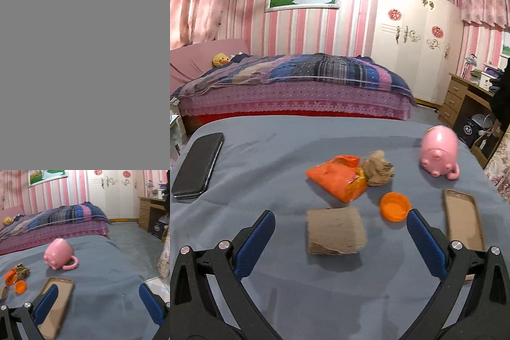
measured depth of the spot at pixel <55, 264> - 0.261 m
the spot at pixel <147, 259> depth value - 1.008 m
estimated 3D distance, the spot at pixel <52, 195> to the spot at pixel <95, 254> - 3.039 m
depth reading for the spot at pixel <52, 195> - 2.506 m
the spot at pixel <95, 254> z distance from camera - 0.319 m
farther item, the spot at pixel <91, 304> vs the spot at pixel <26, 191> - the spot at pixel <26, 191>
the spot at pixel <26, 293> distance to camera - 0.213 m
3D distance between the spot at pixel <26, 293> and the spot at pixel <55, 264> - 0.117 m
